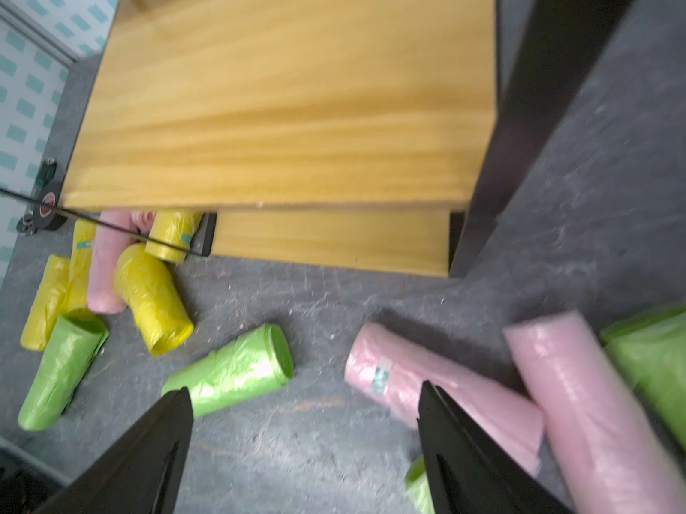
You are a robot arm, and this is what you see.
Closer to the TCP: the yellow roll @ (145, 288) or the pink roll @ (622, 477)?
Pretty sure it's the pink roll.

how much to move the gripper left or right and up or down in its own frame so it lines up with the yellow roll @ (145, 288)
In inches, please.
It's 7.6 in left and 4.4 in down in the gripper's frame.

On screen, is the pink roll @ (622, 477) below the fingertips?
Yes.

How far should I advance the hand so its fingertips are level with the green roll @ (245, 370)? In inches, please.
It's 5.4 in.

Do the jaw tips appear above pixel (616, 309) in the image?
No.

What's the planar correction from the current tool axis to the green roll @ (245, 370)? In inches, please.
The in-plane displacement from the gripper axis to the green roll @ (245, 370) amounts to 2.2 in left and 5.3 in down.

